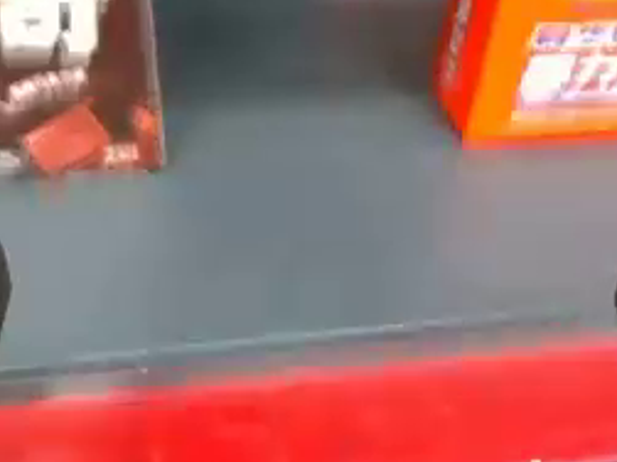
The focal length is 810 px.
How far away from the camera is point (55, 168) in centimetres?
27.4

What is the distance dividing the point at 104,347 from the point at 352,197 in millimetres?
98

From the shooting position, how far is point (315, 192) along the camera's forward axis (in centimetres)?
27.4

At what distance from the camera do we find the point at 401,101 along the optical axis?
0.315 metres

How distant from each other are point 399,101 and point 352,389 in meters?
0.136

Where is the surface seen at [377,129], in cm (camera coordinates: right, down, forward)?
(2.4, -3.7, 30.1)

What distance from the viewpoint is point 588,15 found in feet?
0.865

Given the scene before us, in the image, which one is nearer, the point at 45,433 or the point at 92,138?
the point at 45,433

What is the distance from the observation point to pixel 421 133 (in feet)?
0.982

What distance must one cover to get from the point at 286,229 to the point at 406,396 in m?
0.069

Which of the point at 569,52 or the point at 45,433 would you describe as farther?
the point at 569,52

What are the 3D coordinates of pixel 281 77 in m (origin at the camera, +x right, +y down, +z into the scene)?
(-0.011, -0.061, 0.325)

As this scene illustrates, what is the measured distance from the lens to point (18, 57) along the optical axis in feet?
0.826

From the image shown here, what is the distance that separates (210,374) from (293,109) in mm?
129

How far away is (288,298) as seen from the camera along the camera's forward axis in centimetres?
23.6

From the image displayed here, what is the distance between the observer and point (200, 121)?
303 millimetres

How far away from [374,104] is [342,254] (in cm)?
8.5

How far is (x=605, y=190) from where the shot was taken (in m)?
0.278

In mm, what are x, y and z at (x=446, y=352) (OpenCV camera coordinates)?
(38, 34, 225)

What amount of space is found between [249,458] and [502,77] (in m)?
0.149
